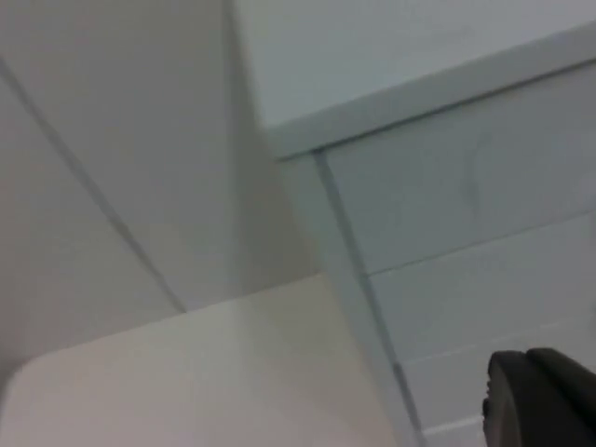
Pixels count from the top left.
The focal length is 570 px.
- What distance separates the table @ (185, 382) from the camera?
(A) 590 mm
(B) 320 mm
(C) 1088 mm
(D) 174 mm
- (A)
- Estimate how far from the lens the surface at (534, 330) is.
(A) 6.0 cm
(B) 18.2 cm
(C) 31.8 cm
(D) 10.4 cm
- (C)
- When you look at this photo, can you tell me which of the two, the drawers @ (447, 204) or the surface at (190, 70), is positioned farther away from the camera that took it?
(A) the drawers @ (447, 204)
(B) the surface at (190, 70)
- (B)
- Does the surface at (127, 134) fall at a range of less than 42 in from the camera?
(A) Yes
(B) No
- (A)
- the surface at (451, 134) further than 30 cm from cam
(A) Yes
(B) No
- (B)
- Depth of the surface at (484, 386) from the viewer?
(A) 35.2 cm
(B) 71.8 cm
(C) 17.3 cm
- (A)
